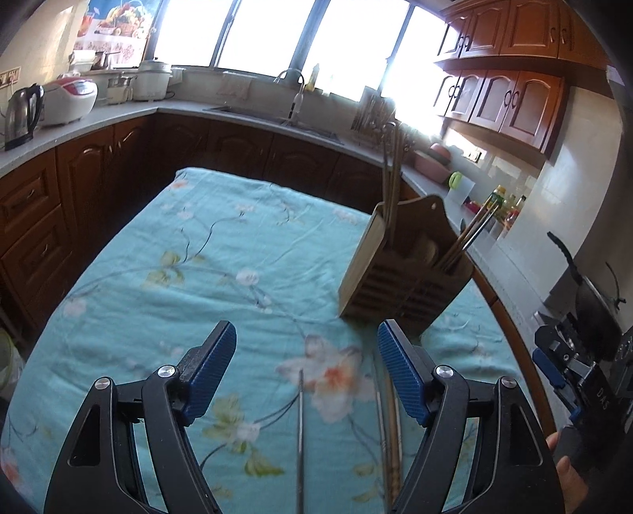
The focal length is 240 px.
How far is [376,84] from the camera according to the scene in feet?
4.801

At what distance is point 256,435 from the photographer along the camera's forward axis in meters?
0.170

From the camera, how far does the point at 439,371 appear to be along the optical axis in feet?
0.230

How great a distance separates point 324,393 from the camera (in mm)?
223

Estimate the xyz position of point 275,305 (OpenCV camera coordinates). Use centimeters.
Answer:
(-3.6, 5.6, 29.8)

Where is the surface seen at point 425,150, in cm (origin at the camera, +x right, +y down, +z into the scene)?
(87.0, -78.7, 148.9)

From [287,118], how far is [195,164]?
2.331 ft

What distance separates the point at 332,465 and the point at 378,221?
26.2 centimetres

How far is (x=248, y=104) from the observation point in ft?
4.681

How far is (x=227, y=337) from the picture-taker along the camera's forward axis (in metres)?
0.101

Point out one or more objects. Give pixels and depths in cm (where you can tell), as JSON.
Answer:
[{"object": "wooden slatted utensil holder", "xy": [396, 276], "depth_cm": 27.1}, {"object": "black pan", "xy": [594, 301]}, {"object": "teal floral tablecloth", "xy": [190, 252], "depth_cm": 31.7}, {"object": "grey counter", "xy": [99, 118]}, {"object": "kettle", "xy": [22, 114]}, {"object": "rice cooker", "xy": [69, 98]}]

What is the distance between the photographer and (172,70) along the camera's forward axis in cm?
117.7

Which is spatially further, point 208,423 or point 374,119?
point 374,119

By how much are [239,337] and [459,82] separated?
184.6cm

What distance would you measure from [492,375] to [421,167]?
151.1 cm

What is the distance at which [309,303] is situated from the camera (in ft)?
1.046

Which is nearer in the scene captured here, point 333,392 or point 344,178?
point 333,392
